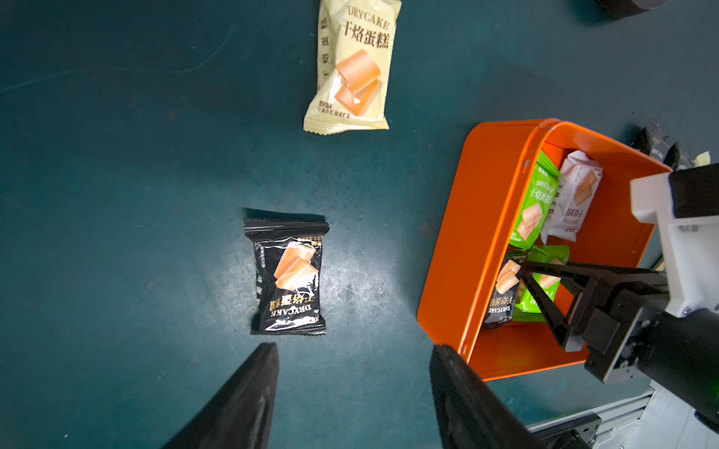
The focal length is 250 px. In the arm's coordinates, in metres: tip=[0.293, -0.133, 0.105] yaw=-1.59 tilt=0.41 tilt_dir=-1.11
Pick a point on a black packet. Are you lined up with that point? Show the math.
Black packet: pixel (288, 242)
Spot straight below the gripper: (313, 267)
Error right in the image: about -0.014 m
Error up in the image: about 0.019 m
Image right, in the arm's axes = (cos(yaw), sin(yaw)) = (cos(-1.59), sin(-1.59)) = (-0.019, -1.000)
Image up, in the arm's axes = (-sin(yaw), cos(yaw)) = (1.000, -0.019)
Move = error right * image right + error up * image up = -0.014 * (-0.019, -1.000) + 0.019 * (1.000, -0.019) = (0.019, 0.014) m
New position = tip + move = (0.293, -0.133) + (0.019, 0.014) = (0.312, -0.119) m
Distance to move = sqrt(0.019^2 + 0.014^2) = 0.024 m
Lined up (within 0.02 m)? 0.024 >= 0.02, so no
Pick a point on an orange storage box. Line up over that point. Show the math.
Orange storage box: pixel (515, 350)
Spot straight below the gripper: (313, 267)
Error right in the image: about 0.181 m
Error up in the image: about -0.103 m
Image right, in the arm's axes = (cos(yaw), sin(yaw)) = (cos(-1.59), sin(-1.59)) = (-0.019, -1.000)
Image up, in the arm's axes = (-sin(yaw), cos(yaw)) = (1.000, -0.019)
Move = error right * image right + error up * image up = 0.181 * (-0.019, -1.000) + (-0.103) * (1.000, -0.019) = (-0.106, -0.179) m
New position = tip + move = (0.293, -0.133) + (-0.106, -0.179) = (0.187, -0.312) m
Distance to move = sqrt((-0.106)^2 + (-0.179)^2) = 0.208 m
Already lined up (within 0.02 m)? 0.208 >= 0.02, so no
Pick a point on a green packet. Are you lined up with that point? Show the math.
Green packet: pixel (543, 184)
Spot straight below the gripper: (313, 267)
Error right in the image: about 0.204 m
Error up in the image: about 0.040 m
Image right, in the arm's axes = (cos(yaw), sin(yaw)) = (cos(-1.59), sin(-1.59)) = (-0.019, -1.000)
Image up, in the arm's axes = (-sin(yaw), cos(yaw)) = (1.000, -0.019)
Move = error right * image right + error up * image up = 0.204 * (-0.019, -1.000) + 0.040 * (1.000, -0.019) = (0.036, -0.205) m
New position = tip + move = (0.293, -0.133) + (0.036, -0.205) = (0.329, -0.338) m
Distance to move = sqrt(0.036^2 + (-0.205)^2) = 0.208 m
Lined up (within 0.02 m)? 0.208 >= 0.02, so no
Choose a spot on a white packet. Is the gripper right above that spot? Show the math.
White packet: pixel (580, 170)
Spot straight below the gripper: (313, 267)
Error right in the image: about 0.245 m
Error up in the image: about 0.050 m
Image right, in the arm's axes = (cos(yaw), sin(yaw)) = (cos(-1.59), sin(-1.59)) = (-0.019, -1.000)
Image up, in the arm's axes = (-sin(yaw), cos(yaw)) = (1.000, -0.019)
Move = error right * image right + error up * image up = 0.245 * (-0.019, -1.000) + 0.050 * (1.000, -0.019) = (0.045, -0.246) m
New position = tip + move = (0.293, -0.133) + (0.045, -0.246) = (0.338, -0.379) m
Distance to move = sqrt(0.045^2 + (-0.246)^2) = 0.250 m
Lined up (within 0.02 m)? 0.250 >= 0.02, so no
